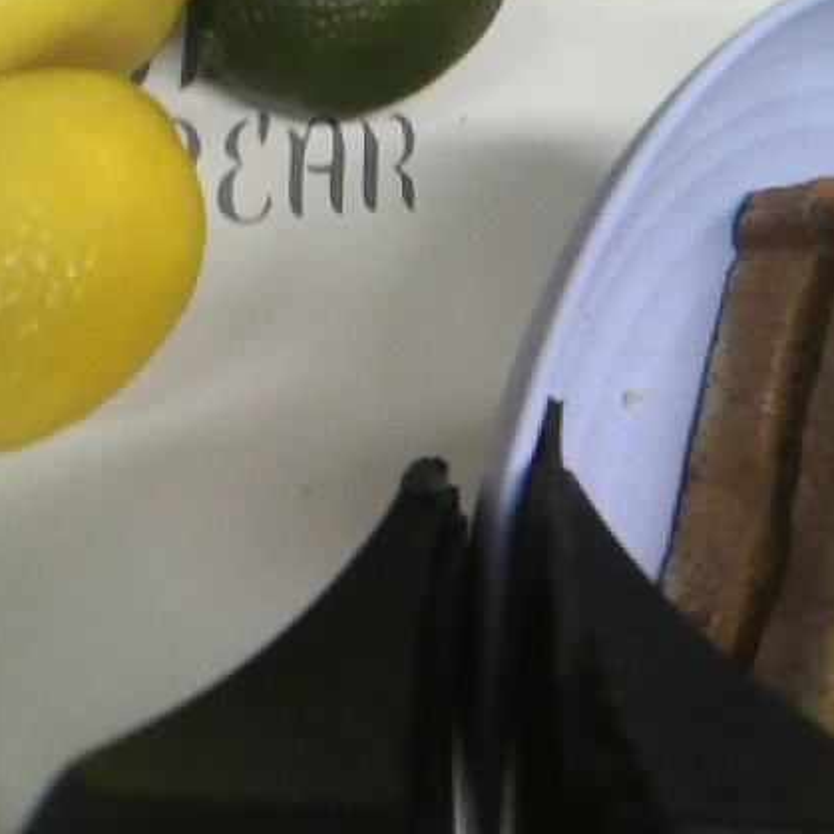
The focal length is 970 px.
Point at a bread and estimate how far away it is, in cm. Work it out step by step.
Position in the image: (741, 466)
Edge pixels: (701, 401), (798, 423)
Size in pixels = √((798 − 701)² + (423 − 401)²) = 99 px
Real size ≈ 1.9 cm
Depth = focal length × real size / size in pixels = 970 × 1.9 / 99 = 18.6 cm
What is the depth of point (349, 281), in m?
0.256
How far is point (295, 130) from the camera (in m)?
0.266
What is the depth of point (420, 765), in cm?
6.5
